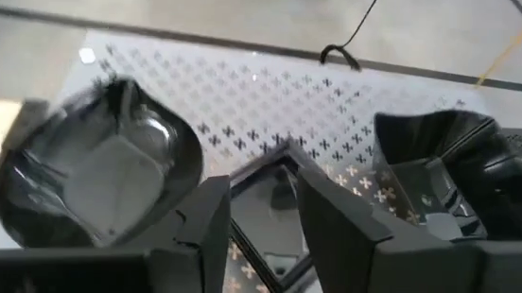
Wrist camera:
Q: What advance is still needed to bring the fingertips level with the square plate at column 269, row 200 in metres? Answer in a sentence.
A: Moving straight along its axis, the tool tip reaches the level of the square plate at column 269, row 200 after 0.05 metres.
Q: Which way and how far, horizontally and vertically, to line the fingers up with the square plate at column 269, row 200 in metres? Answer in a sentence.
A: The sideways and vertical offset from the gripper's axis to the square plate at column 269, row 200 is 0.01 metres right and 0.04 metres down.
